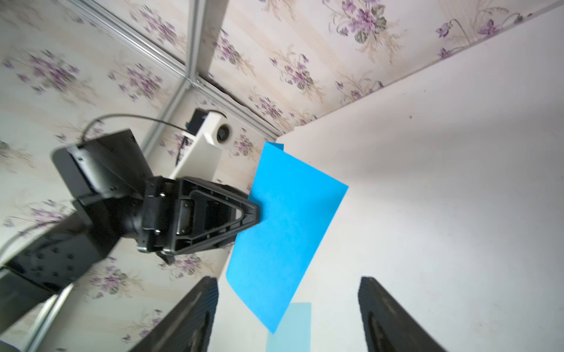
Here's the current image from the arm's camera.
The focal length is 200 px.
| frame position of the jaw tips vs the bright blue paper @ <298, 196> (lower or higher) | lower |
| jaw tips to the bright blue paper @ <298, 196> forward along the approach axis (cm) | 6.5 |
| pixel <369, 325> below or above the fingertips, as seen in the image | below |
